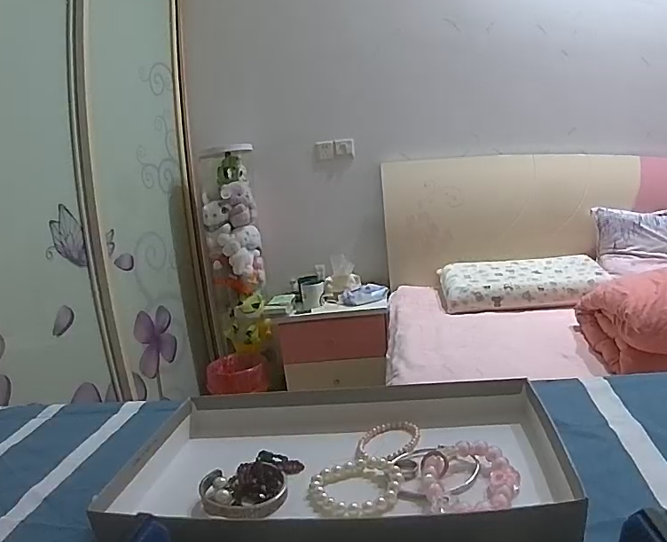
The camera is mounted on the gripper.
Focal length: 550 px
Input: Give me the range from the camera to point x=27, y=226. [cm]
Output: Its depth is about 134.2 cm.
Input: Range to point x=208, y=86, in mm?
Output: 2404 mm, roughly.
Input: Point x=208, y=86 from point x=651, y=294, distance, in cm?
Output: Straight line: 204.4 cm.
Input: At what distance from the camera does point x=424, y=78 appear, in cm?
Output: Roughly 228.7 cm.
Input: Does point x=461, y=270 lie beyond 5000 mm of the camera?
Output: Nope
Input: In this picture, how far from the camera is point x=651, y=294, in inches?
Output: Close to 46.2 in.
